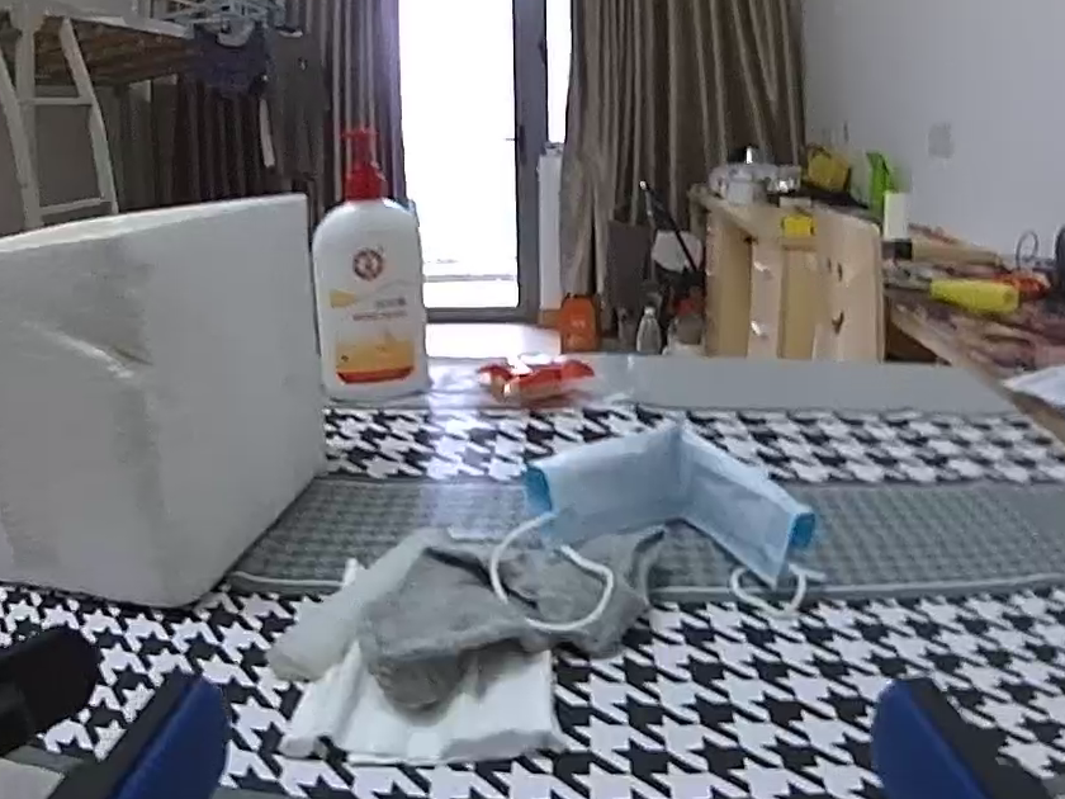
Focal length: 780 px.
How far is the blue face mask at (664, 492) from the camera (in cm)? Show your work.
Actual span ≈ 12.0 cm
Edge pixels: (534, 465), (816, 524)
Span in the image = √((816 − 534)² + (524 − 465)²) = 288 px
Distance = focal length × actual span ÷ span in the image = 780 × 12.0 ÷ 288 = 32.5 cm
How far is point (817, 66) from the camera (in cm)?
302.6
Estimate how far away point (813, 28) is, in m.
2.992
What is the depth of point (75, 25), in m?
1.816
